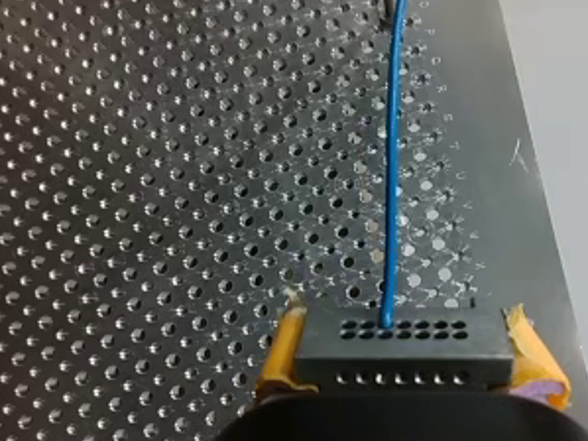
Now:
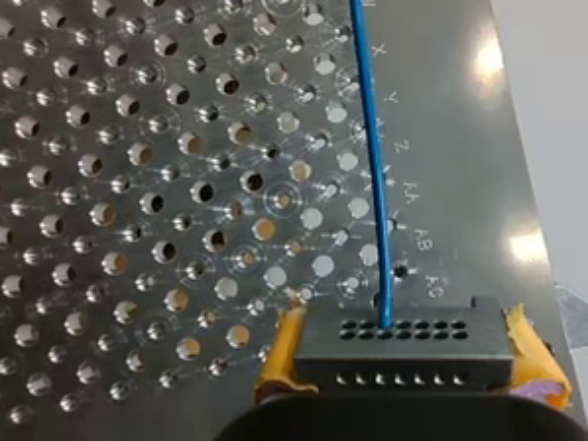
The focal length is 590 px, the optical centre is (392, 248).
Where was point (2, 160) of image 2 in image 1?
[243, 330]
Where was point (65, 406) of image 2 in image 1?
out of view
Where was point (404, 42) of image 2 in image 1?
[496, 260]
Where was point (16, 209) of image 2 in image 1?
[250, 362]
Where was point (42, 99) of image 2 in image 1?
[270, 293]
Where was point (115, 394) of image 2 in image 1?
out of view
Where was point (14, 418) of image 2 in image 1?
out of view
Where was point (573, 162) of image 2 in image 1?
out of view
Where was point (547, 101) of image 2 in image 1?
out of view
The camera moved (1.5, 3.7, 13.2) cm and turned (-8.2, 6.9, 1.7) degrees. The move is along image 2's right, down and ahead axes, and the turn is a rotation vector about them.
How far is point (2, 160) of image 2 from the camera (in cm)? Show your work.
Same point in image 1: (243, 330)
Lens distortion: small
Without the rotation = (243, 330) rotated by (8.2, -6.9, -1.7) degrees = (168, 252)
Shift in x = 168 - 2 = 166 px
Pixels from centre = 168 - 392 = -224 px
Depth = (focal length * move right - pixels from centre * move ahead) / shift = (590 * 1.5 - (-224) * 13.2) / 166 = (885 - (-2956.8)) / 166 = 3841.8 / 166 = 23.1 cm
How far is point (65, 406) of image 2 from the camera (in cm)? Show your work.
Same point in image 1: out of view, so can't triangulate
Depth ≈ 23.6 cm
